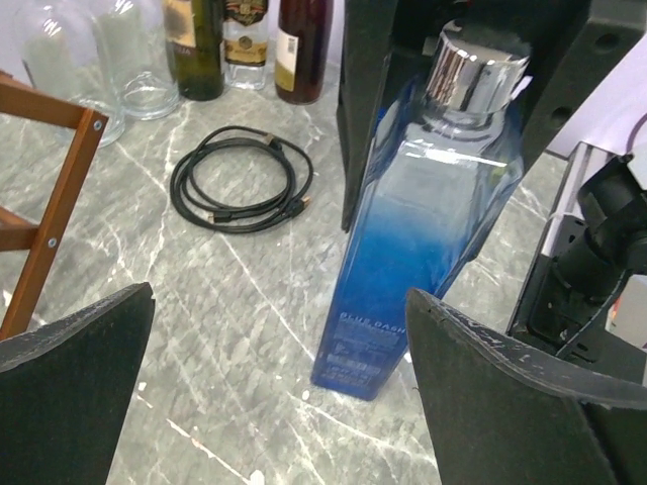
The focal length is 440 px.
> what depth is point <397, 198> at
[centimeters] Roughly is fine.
19 centimeters
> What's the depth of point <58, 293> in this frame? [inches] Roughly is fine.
16 inches
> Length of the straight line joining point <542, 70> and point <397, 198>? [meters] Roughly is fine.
0.08 meters
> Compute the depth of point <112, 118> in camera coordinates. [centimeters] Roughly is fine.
57 centimeters
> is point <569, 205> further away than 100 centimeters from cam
nope
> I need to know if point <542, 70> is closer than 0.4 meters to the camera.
yep
